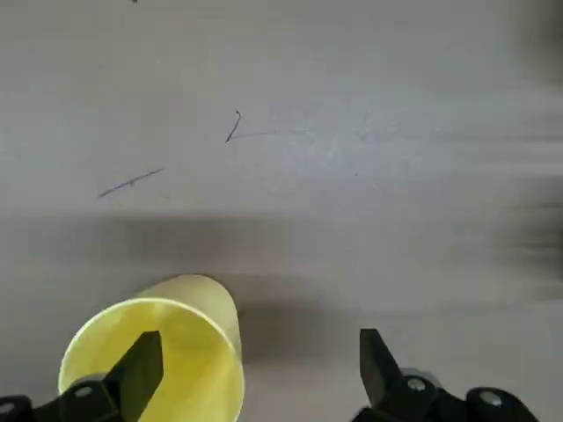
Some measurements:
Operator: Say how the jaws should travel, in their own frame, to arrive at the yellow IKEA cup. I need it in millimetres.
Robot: left: 42, down: 44 and forward: 16
